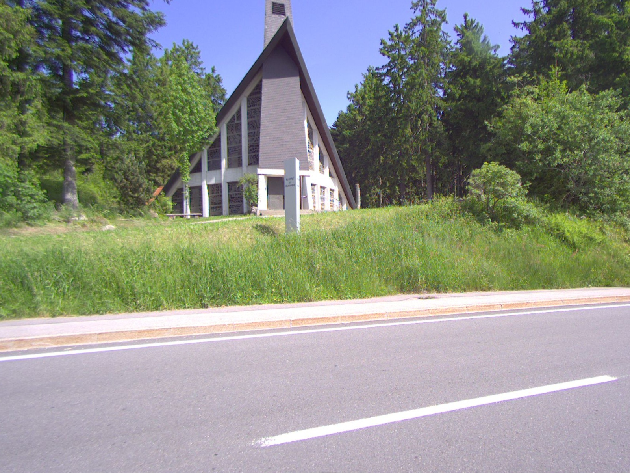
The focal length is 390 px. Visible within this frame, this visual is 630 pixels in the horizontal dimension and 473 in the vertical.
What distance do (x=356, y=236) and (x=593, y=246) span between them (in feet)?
32.0

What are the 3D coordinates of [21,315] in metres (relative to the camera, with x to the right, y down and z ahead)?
(-5.57, 1.44, 7.58)

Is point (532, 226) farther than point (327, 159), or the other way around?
point (327, 159)

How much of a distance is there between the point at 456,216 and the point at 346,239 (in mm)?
4439

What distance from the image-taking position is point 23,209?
15.1 m

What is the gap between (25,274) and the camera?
25.7ft

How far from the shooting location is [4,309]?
753 cm

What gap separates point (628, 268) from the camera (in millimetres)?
14235

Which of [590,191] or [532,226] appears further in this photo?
[590,191]

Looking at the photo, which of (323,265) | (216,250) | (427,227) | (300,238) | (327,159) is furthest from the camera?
(327,159)

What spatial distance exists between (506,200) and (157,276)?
41.3ft

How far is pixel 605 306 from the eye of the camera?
8.62 meters

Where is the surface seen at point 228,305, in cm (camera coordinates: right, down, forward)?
(-193, 148, 871)

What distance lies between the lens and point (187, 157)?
31.3m

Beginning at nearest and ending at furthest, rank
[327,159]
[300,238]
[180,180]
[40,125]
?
[300,238]
[40,125]
[180,180]
[327,159]

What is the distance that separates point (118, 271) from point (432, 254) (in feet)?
28.5

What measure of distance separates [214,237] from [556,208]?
50.8 ft

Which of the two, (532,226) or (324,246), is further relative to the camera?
(532,226)

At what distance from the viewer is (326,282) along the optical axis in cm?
1018

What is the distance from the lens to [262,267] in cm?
987

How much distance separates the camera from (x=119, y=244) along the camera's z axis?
35.6 ft

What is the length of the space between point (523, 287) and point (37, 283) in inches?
494

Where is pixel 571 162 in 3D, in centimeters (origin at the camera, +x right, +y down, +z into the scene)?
(1096, -302, 1615)
